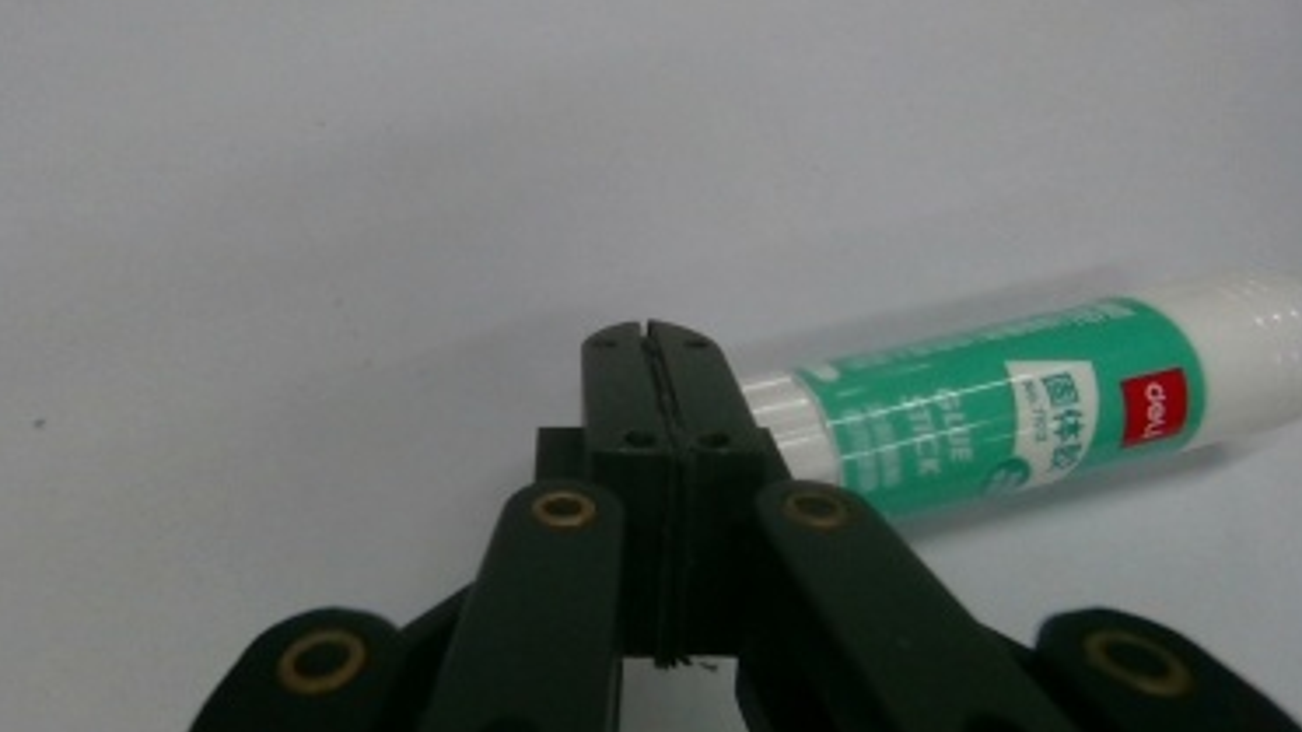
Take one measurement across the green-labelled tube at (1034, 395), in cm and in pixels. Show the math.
True size ≈ 2.4 cm
Opposite edges: (1018, 319), (1052, 480)
Size in pixels = √((1052 − 1018)² + (480 − 319)²) = 165 px
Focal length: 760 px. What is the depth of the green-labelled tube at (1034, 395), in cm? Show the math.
Depth = focal length × true size / size in pixels = 760 × 2.4 / 165 = 11.1 cm
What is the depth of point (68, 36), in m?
0.157
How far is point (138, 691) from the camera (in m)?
0.105
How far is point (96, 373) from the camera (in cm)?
12.5
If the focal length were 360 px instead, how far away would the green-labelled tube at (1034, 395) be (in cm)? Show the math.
Depth = focal length × true size / size in pixels = 360 × 2.4 / 165 = 5.2 cm
